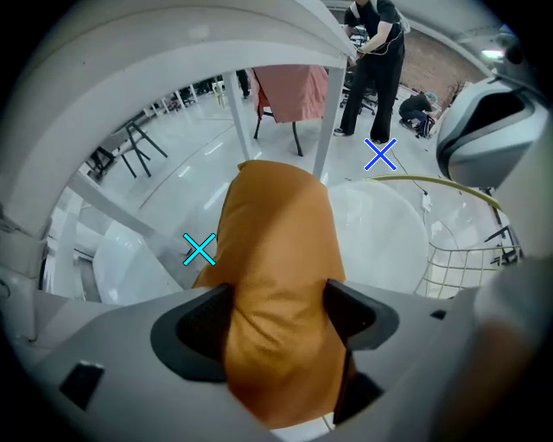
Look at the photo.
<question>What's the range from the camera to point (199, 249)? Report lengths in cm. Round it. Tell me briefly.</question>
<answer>Point (199, 249) sits about 70 centimetres away.</answer>
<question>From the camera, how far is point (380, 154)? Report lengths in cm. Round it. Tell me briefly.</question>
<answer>103 centimetres.</answer>
